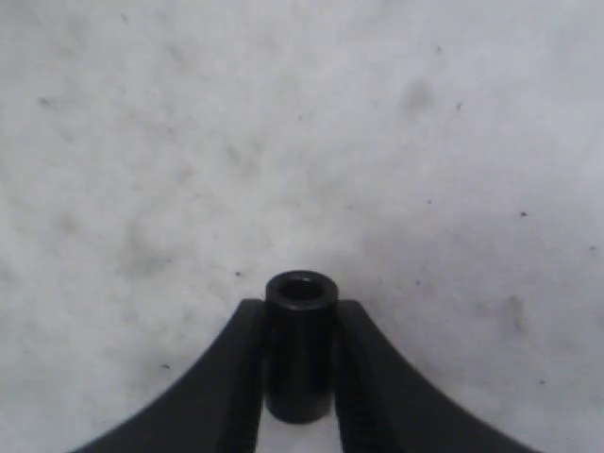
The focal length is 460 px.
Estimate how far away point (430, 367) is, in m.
0.180
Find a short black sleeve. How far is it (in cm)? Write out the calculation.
Location: (301, 335)
Edge pixels: (301, 271), (301, 424)
Apparent span = 424 − 271 = 153 px
Real span ≈ 3.7 cm
Depth = focal length × real span ÷ apparent span = 460 × 3.7 ÷ 153 = 11.1 cm
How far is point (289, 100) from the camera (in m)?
0.170
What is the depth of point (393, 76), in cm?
16.8
